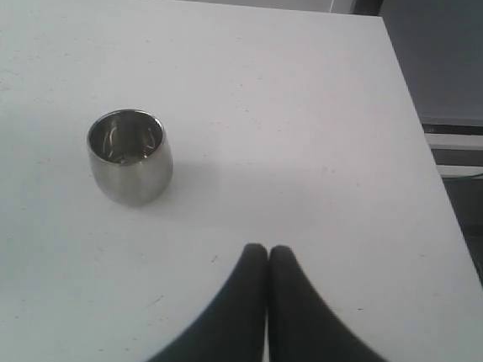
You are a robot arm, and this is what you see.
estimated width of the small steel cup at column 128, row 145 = 7.0 cm
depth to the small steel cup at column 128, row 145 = 41.7 cm
